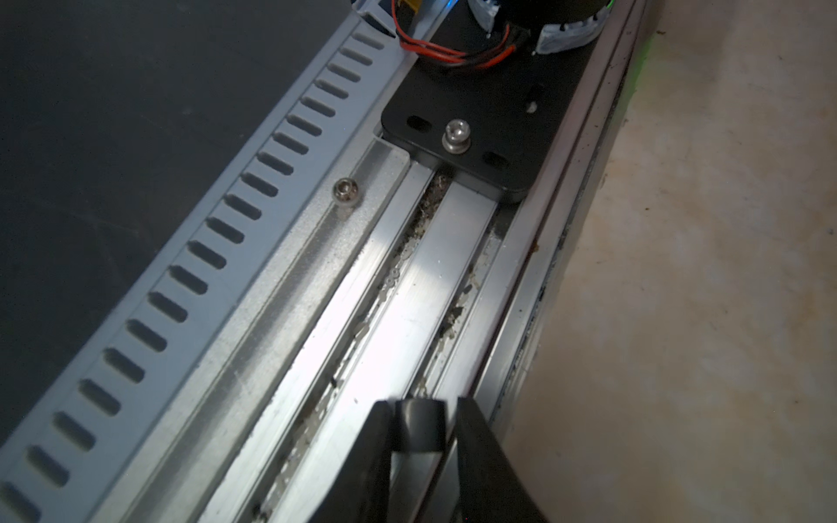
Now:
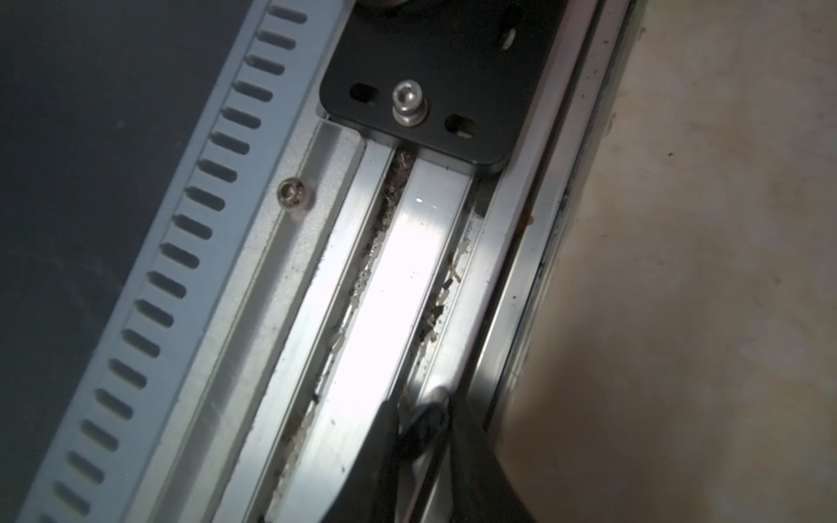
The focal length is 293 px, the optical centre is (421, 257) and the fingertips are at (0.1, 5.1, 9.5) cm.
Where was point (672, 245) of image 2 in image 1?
[649, 276]
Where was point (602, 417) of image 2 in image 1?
[597, 413]
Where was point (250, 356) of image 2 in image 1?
[282, 330]
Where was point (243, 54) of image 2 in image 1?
[313, 78]
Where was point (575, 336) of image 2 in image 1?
[576, 341]
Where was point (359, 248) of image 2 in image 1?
[393, 249]
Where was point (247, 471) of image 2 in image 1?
[258, 447]
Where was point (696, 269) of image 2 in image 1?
[668, 296]
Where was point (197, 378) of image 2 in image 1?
[224, 345]
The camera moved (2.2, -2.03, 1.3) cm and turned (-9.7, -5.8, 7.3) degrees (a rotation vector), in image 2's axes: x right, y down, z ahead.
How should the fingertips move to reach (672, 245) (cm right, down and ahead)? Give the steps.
Same point in image 1: (649, 276)
Lens distortion: small
Without the rotation = (649, 276) rotated by (9.7, 5.8, -7.3) degrees = (702, 191)
Shift in y = 191 - 245 = -54 px
Pixels from centre = 191 - 257 = -66 px
Depth = (focal length * move down - pixels from centre * move ahead) / shift = (293 * (-2.03) - (-66) * 1.3) / (-54) = (-594.79 - (-85.8)) / (-54) = -508.99 / (-54) = 9.4 cm
Right of the camera = (x - centre x) * depth / focal length = (672 - 421) * 9.4 / 293 = 8.1 cm
Down from the camera = (y - centre y) * depth / focal length = (245 - 257) * 9.4 / 293 = -0.4 cm
Offset = (right, down, depth) - fingertips = (8.1, -0.4, 9.4) - (0.1, 5.1, 9.5) = (8.0, -5.5, -0.1) cm
Between the fingers? no
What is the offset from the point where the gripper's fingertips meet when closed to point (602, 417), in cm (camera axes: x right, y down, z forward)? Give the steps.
Same point in image 1: (597, 413)
Lens distortion: small
Without the rotation = (597, 413) rotated by (9.7, 5.8, -7.3) degrees = (642, 338)
Shift in y = 338 - 417 = -79 px
Pixels from centre = 338 - 257 = 81 px
Depth = (focal length * move down - pixels from centre * move ahead) / shift = (293 * (-2.03) - 81 * 1.3) / (-79) = (-594.79 - 105.3) / (-79) = -700.09 / (-79) = 8.9 cm
Right of the camera: about 5.5 cm
Down from the camera: about 4.5 cm
Offset = (right, down, depth) - fingertips = (5.5, 4.5, 8.9) - (0.1, 5.1, 9.5) = (5.4, -0.6, -0.6) cm
Between the fingers? no
